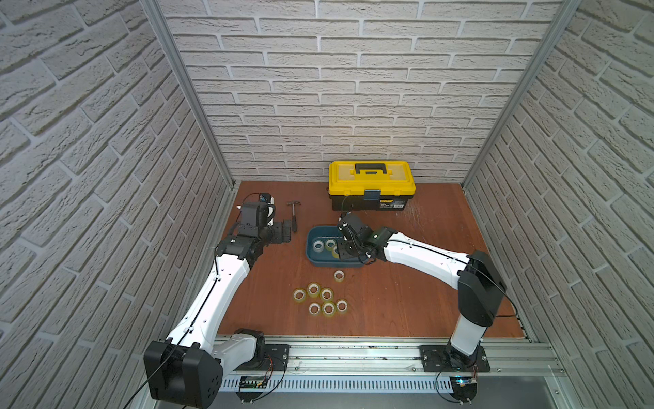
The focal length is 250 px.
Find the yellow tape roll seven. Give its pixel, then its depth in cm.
(314, 308), 84.8 cm
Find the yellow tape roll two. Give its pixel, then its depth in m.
(298, 295), 0.875 m
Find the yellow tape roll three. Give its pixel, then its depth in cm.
(314, 289), 88.9 cm
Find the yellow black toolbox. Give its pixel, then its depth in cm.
(353, 185), 100.5 cm
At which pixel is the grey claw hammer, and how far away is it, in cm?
(292, 203), 112.9 cm
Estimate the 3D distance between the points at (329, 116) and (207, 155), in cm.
54.8
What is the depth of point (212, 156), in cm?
109.6
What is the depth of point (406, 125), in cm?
102.9
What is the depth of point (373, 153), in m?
1.140
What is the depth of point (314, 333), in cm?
80.9
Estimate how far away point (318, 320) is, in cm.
83.3
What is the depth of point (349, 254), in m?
0.765
